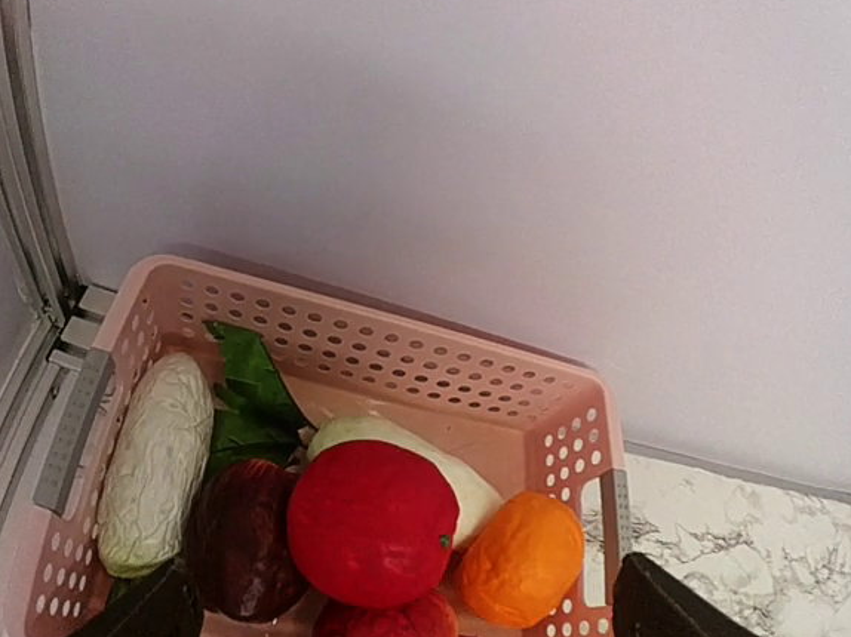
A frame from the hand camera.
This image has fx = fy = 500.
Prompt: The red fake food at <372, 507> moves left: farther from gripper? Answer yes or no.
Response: yes

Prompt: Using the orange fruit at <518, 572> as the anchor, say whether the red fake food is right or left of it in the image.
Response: left

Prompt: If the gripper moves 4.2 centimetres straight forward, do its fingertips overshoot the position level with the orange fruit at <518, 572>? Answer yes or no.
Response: no

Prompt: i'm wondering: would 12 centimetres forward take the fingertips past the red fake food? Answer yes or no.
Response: yes

